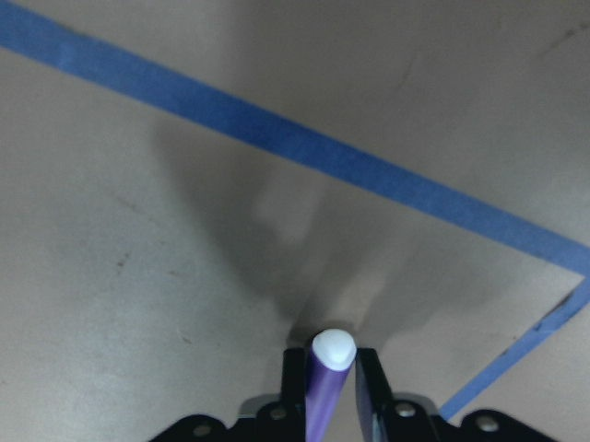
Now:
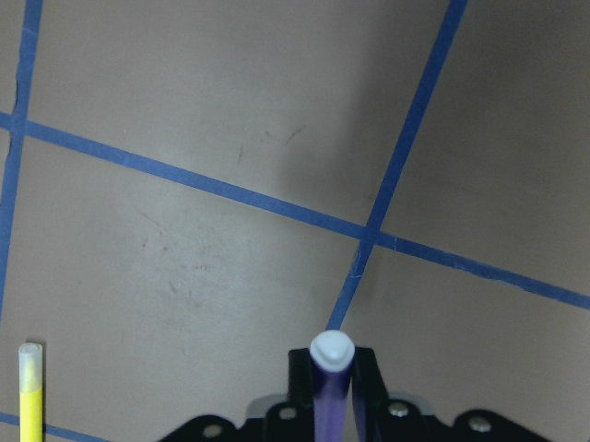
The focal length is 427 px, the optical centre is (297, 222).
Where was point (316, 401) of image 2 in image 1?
moved
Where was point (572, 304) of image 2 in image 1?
out of view
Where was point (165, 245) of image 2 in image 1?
[173, 266]
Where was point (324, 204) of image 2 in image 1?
[553, 210]
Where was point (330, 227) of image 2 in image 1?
[543, 254]
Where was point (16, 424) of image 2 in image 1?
out of view
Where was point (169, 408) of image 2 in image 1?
out of view
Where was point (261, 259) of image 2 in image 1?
[379, 299]
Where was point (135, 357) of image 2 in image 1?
[105, 427]
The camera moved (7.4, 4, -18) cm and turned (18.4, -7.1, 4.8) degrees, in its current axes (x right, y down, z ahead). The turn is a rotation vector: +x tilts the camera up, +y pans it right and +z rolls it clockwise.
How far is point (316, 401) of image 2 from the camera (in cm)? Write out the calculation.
Same point in image 1: it moved, so can't triangulate
Depth ≈ 15.7 cm
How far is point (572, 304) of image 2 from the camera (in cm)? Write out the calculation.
Same point in image 1: out of view, so can't triangulate
Depth ≈ 31.4 cm
